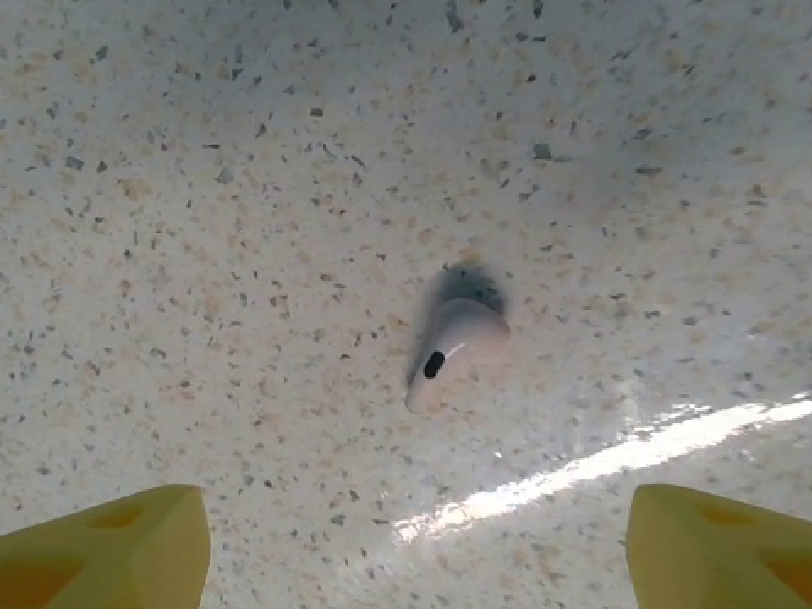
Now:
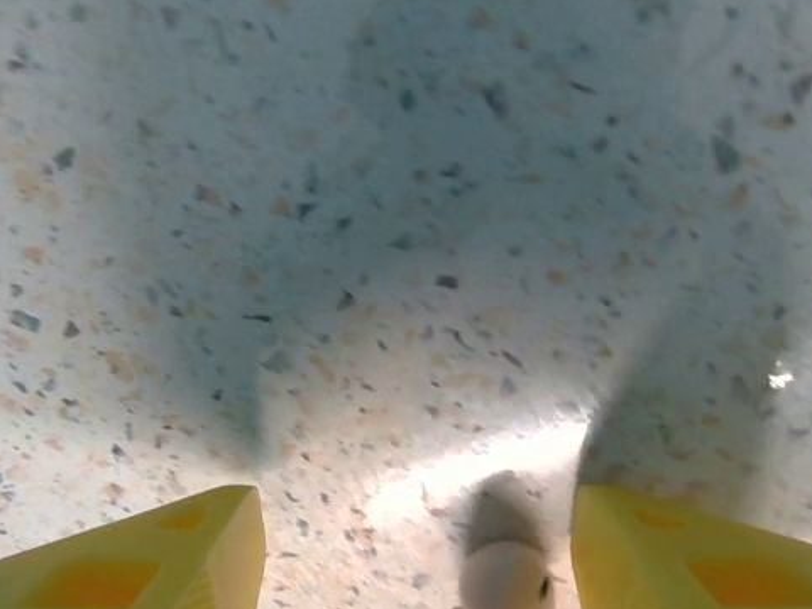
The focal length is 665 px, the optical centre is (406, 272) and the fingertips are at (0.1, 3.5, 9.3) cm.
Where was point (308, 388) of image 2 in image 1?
[243, 193]
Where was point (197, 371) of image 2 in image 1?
[176, 188]
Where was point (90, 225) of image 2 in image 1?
[115, 94]
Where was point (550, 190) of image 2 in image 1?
[366, 50]
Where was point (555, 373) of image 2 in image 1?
[382, 167]
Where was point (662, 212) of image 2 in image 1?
[427, 58]
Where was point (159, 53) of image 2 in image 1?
out of view
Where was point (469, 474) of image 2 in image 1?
[341, 245]
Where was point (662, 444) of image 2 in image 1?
[450, 211]
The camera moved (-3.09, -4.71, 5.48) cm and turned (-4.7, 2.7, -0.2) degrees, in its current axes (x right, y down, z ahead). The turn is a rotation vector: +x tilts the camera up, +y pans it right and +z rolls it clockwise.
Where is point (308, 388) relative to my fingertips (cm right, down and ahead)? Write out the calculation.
Match in image 1: (243, 193)
Lens distortion: small
With the camera's turn undone = (243, 193) rotated by (4.7, -2.7, 0.2) degrees = (207, 135)
Disparity in y = 135 - 388 = -253 px
Pixels from centre = 135 - 272 = -137 px
Depth = (focal length * move down - pixels from centre * move ahead) / disparity = (665 * (-4.71) - (-137) * 5.48) / (-253) = (-3132.15 - (-750.76)) / (-253) = -2381.39 / (-253) = 9.4 cm
Right of the camera = (x - centre x) * depth / focal length = (308 - 406) * 9.4 / 665 = -1.4 cm
Down from the camera = (y - centre y) * depth / focal length = (388 - 272) * 9.4 / 665 = 1.6 cm
From the fingertips = (right, down, depth) - fingertips = (-1.4, 1.6, 9.4) - (0.1, 3.5, 9.3) = (-1.5, -1.9, 0.1) cm
Between the fingers? maybe
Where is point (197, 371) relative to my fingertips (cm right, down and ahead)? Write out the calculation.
Match in image 1: (176, 188)
Lens distortion: small
With the camera's turn undone = (176, 188) rotated by (4.7, -2.7, 0.2) degrees = (137, 129)
Disparity in y = 129 - 371 = -242 px
Pixels from centre = 129 - 272 = -143 px
Depth = (focal length * move down - pixels from centre * move ahead) / disparity = (665 * (-4.71) - (-143) * 5.48) / (-242) = (-3132.15 - (-783.64)) / (-242) = -2348.51 / (-242) = 9.7 cm
Right of the camera = (x - centre x) * depth / focal length = (197 - 406) * 9.7 / 665 = -3.0 cm
Down from the camera = (y - centre y) * depth / focal length = (371 - 272) * 9.7 / 665 = 1.4 cm
From the fingertips = (right, down, depth) - fingertips = (-3.0, 1.4, 9.7) - (0.1, 3.5, 9.3) = (-3.1, -2.1, 0.4) cm
Between the fingers? maybe
